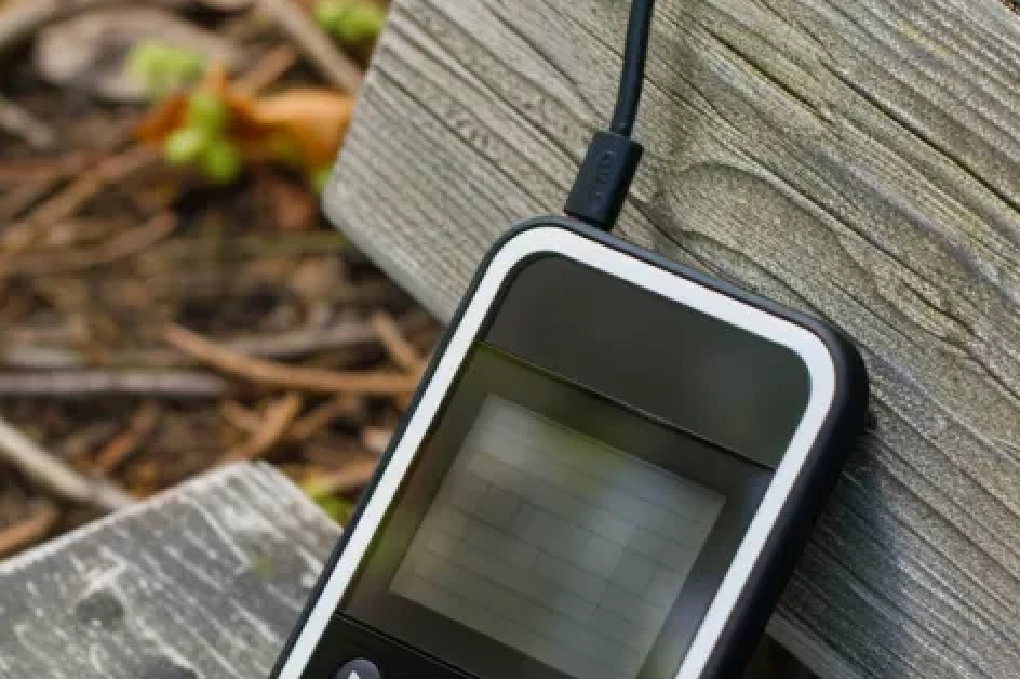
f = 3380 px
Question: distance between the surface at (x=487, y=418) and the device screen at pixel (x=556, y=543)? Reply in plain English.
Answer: The 3D distance between the surface at (x=487, y=418) and the device screen at pixel (x=556, y=543) comes to 2.1 centimeters.

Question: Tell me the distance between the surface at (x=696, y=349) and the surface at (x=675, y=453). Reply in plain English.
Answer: distance from the surface at (x=696, y=349) to the surface at (x=675, y=453) is roughly 1.3 centimeters

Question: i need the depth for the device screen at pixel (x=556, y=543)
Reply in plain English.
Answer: The distance from the camera to the device screen at pixel (x=556, y=543) is 42.9 centimeters.

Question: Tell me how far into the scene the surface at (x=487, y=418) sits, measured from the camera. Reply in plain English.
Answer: The surface at (x=487, y=418) sits 43.8 centimeters from the camera.

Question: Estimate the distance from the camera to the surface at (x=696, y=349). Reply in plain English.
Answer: From the lens, the surface at (x=696, y=349) is about 42.5 centimeters away.

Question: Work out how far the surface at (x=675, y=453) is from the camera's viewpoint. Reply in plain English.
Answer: The surface at (x=675, y=453) lies at roughly 42.4 centimeters from the camera.

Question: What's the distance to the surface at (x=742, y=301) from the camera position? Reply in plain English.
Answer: The camera is separated from the surface at (x=742, y=301) by 42.2 centimeters.

